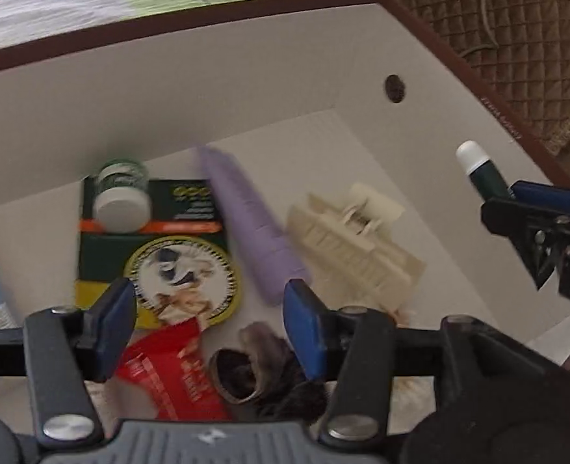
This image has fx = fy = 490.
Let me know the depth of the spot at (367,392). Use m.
~0.076 metres

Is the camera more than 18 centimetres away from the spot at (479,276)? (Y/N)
Y

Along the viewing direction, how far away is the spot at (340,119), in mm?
~385 millimetres

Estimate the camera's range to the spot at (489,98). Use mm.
~267 millimetres

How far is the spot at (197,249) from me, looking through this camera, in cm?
~28.7 centimetres

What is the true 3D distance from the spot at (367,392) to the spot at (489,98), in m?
~0.244 metres

